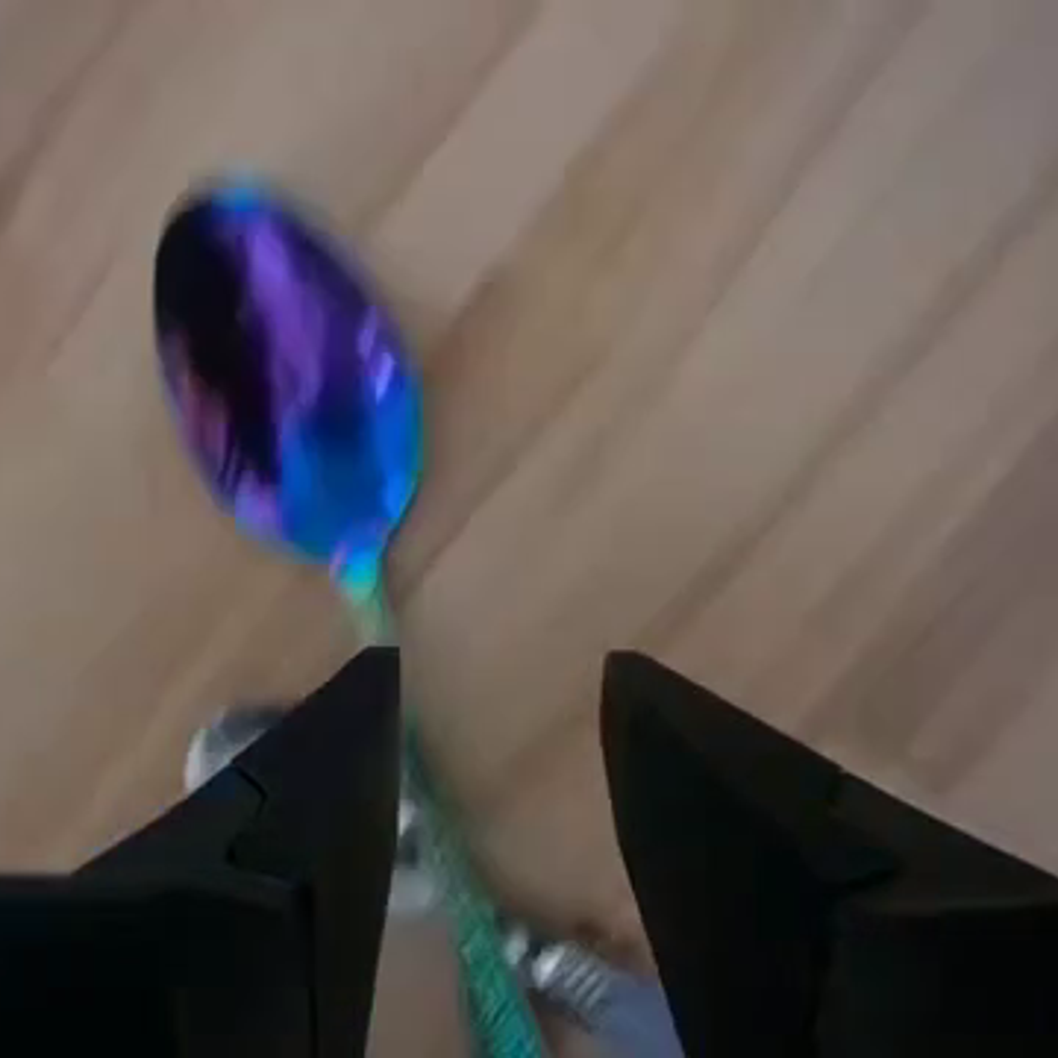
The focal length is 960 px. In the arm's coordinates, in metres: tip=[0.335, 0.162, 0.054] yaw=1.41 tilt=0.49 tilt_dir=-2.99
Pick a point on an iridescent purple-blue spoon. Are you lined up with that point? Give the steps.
Iridescent purple-blue spoon: at (283, 371)
Going straight down, the gripper lands at: (541, 684)
Gap right in the picture ≈ -0.036 m
Gap up in the picture ≈ 0.048 m
Picture right, in the arm's axes = (cos(yaw), sin(yaw)) = (cos(1.41), sin(1.41)) = (0.160, 0.987)
Picture up, in the arm's axes = (-sin(yaw), cos(yaw)) = (-0.987, 0.160)
Move = gap right × picture right + gap up × picture up = -0.036 × (0.160, 0.987) + 0.048 × (-0.987, 0.160) = (-0.053, -0.028) m
New position = tip + move = (0.335, 0.162) + (-0.053, -0.028) = (0.282, 0.134) m
Distance to move = √((-0.053)² + (-0.028)²) = 0.060 m
Lined up (within 0.02 m)? 0.060 ≥ 0.02, so no
